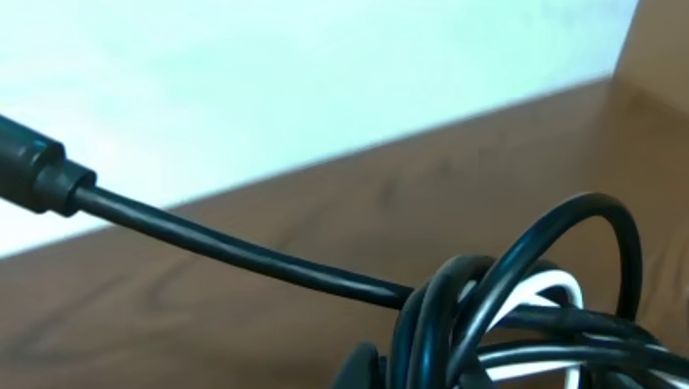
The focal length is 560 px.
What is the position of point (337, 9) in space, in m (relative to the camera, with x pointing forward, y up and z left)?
(0.530, 0.174, 0.005)

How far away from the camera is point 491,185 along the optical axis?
2.028 ft

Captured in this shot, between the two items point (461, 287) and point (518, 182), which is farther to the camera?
point (518, 182)

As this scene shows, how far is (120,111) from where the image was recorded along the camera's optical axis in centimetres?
46.8

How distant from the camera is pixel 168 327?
0.437 metres

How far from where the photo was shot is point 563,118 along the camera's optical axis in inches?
30.03

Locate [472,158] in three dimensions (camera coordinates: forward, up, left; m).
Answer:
(0.658, 0.043, -0.154)

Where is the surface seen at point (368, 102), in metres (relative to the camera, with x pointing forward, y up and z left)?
(0.616, 0.100, -0.028)

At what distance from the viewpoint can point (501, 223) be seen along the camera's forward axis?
56.6 cm

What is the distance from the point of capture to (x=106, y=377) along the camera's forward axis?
1.312ft

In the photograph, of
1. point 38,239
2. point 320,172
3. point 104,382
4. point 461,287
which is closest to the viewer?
point 461,287

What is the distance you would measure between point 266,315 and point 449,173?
0.280 meters

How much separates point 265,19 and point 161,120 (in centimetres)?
12.2

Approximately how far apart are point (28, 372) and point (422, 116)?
46.6 cm

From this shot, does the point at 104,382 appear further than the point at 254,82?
No

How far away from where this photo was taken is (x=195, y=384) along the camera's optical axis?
400 mm

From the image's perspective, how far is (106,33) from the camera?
1.413 feet

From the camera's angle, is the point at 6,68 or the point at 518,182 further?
the point at 518,182

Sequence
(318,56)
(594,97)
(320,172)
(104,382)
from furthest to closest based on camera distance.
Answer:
(594,97)
(320,172)
(318,56)
(104,382)

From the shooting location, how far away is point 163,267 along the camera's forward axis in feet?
1.587

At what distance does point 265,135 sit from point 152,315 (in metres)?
0.201
